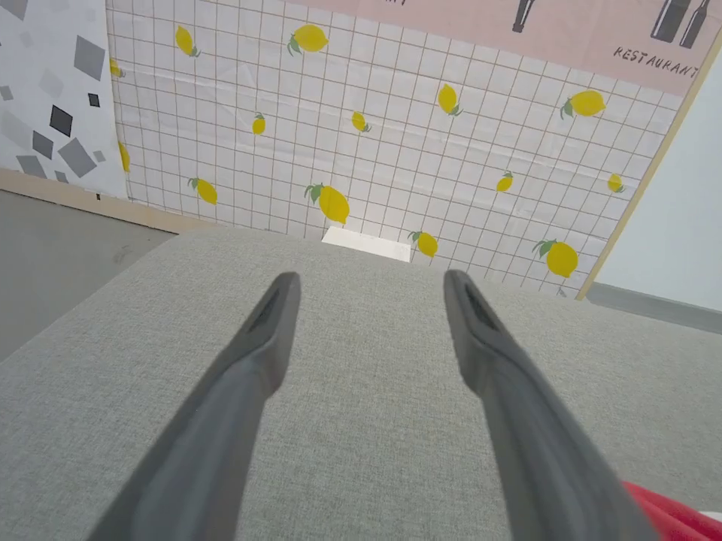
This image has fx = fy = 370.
<question>Guess how far pixel (11,305) is from the lens. Use centimetres. Roughly is fine. Just the number.</question>
<answer>69</answer>
<question>Which of pixel (119,362) or pixel (457,522) is the shorter distance from the camera?</question>
<answer>pixel (457,522)</answer>
<question>Guess how far pixel (486,258) is from the lens. Use centimetres. Roughly is fine. Just the number.</question>
<answer>87</answer>
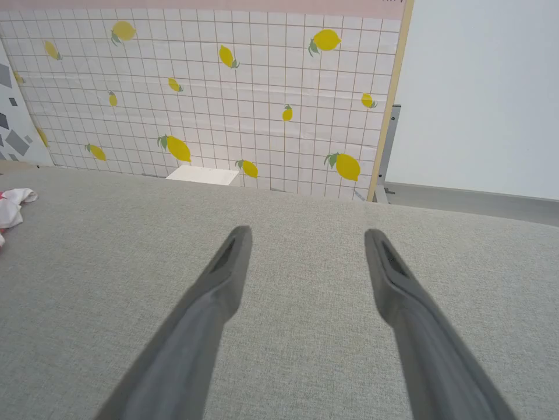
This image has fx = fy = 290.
<question>Guess how far pixel (252,177) is from the lens. Use centimetres. Roughly is fine. Just the number.</question>
<answer>93</answer>
<question>Which of pixel (377,374) or pixel (241,143) is the shorter distance from the camera?</question>
<answer>pixel (377,374)</answer>
<question>Guess how far pixel (303,337) is from the lens. Use centimetres. Roughly is fine. Just the number.</question>
<answer>24</answer>
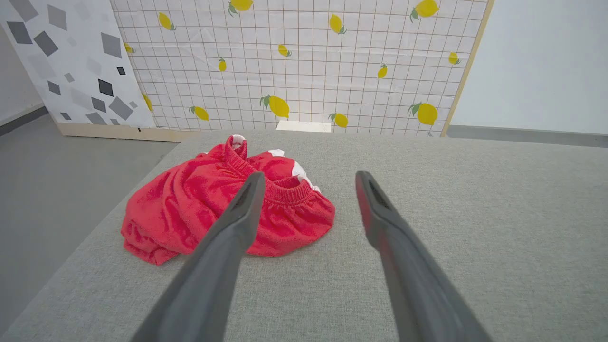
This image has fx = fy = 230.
<question>Guess how far pixel (378,88) is from the lens. Use centimetres. Roughly is fine. Just the number.</question>
<answer>81</answer>
<question>Which of pixel (124,274) or pixel (425,88) is the shorter distance from the camera?</question>
<answer>pixel (124,274)</answer>
<question>Guess how far pixel (356,229) is from the lens. Use centimetres. Roughly is fine. Just the number.</question>
<answer>25</answer>
